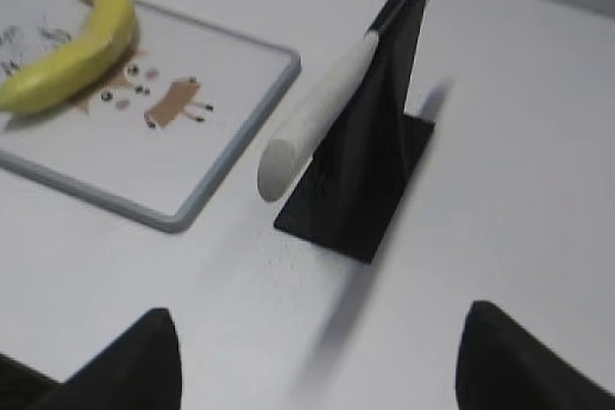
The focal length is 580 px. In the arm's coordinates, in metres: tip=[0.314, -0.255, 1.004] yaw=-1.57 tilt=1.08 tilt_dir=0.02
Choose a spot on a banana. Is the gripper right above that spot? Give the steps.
Banana: pixel (45, 83)
Where the gripper would land: below the picture
Gap right in the picture: about -0.217 m
Gap up in the picture: about 0.319 m
Picture right, in the arm's axes = (cos(yaw), sin(yaw)) = (cos(-1.57), sin(-1.57)) = (0.001, -1.000)
Picture up, in the arm's axes = (-sin(yaw), cos(yaw)) = (1.000, 0.001)
Move = gap right * picture right + gap up * picture up = -0.217 * (0.001, -1.000) + 0.319 * (1.000, 0.001) = (0.319, 0.217) m
Target = tip + move = (0.314, -0.255) + (0.319, 0.217) = (0.633, -0.038) m
Distance to move = sqrt(0.319^2 + 0.217^2) = 0.386 m
Lined up (within 0.02 m)? 0.386 >= 0.02, so no
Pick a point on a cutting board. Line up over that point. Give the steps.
Cutting board: pixel (143, 146)
Where the gripper would land: below the picture
Gap right in the picture: about -0.144 m
Gap up in the picture: about 0.281 m
Picture right, in the arm's axes = (cos(yaw), sin(yaw)) = (cos(-1.57), sin(-1.57)) = (0.001, -1.000)
Picture up, in the arm's axes = (-sin(yaw), cos(yaw)) = (1.000, 0.001)
Move = gap right * picture right + gap up * picture up = -0.144 * (0.001, -1.000) + 0.281 * (1.000, 0.001) = (0.281, 0.144) m
Target = tip + move = (0.314, -0.255) + (0.281, 0.144) = (0.595, -0.111) m
Distance to move = sqrt(0.281^2 + 0.144^2) = 0.316 m
Lined up already (within 0.02 m)? 0.316 >= 0.02, so no
